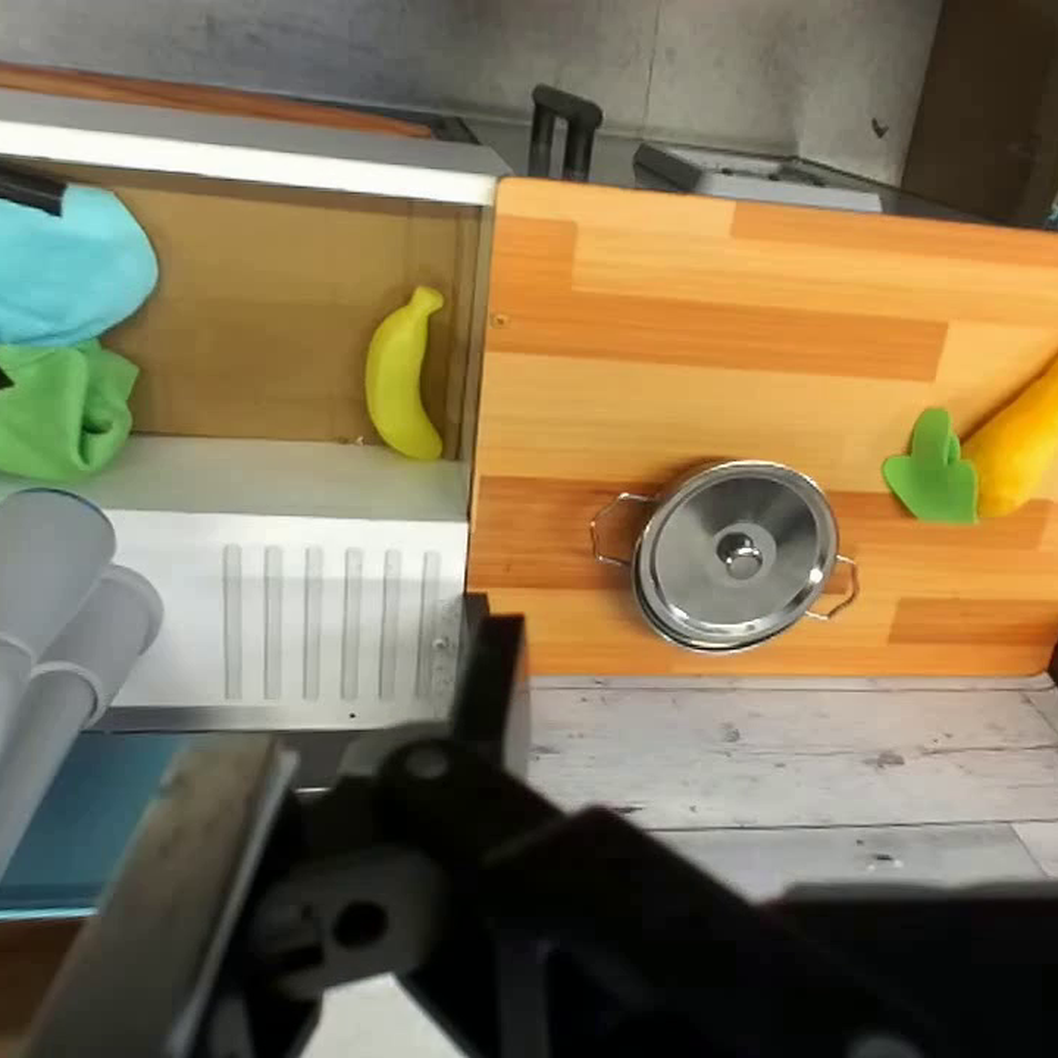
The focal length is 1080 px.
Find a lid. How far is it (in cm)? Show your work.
Position in the image: (736, 548)
Edges: (637, 556), (833, 556)
Apparent span = 833 - 637 = 196 px
Actual span ≈ 10.3 cm
Depth = focal length × actual span / apparent span = 1080 × 10.3 / 196 = 56.8 cm
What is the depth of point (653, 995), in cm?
7.8
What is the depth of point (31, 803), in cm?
34.2
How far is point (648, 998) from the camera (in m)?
0.078
